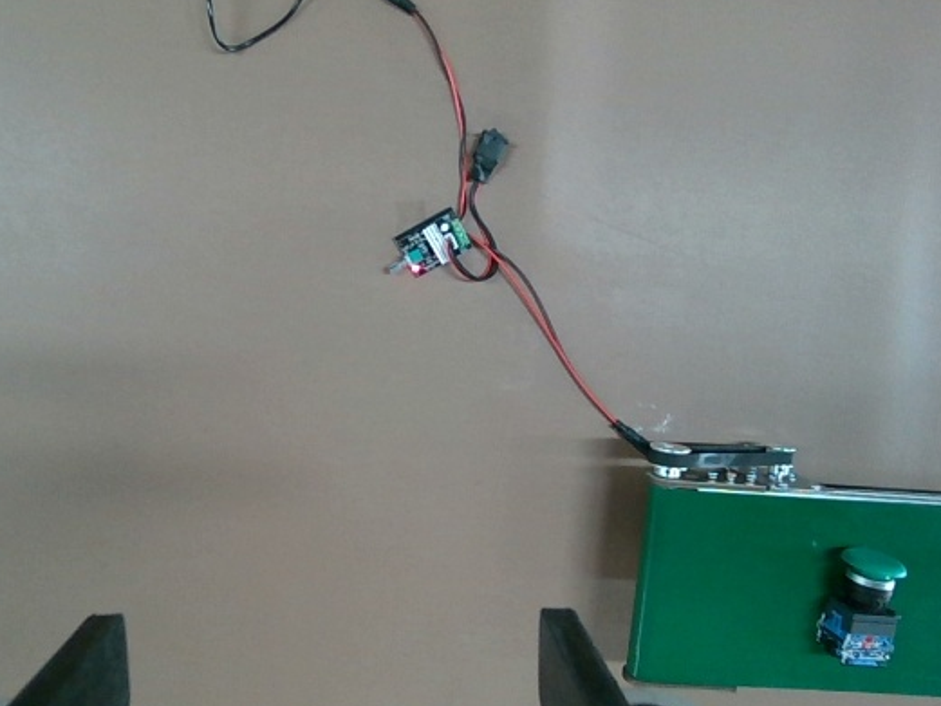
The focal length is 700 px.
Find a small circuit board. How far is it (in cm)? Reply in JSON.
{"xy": [437, 239], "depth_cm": 52.8}
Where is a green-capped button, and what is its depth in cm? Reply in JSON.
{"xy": [871, 564], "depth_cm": 50.1}
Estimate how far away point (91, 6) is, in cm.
50.8
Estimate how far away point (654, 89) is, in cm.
52.9
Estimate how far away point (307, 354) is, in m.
0.545
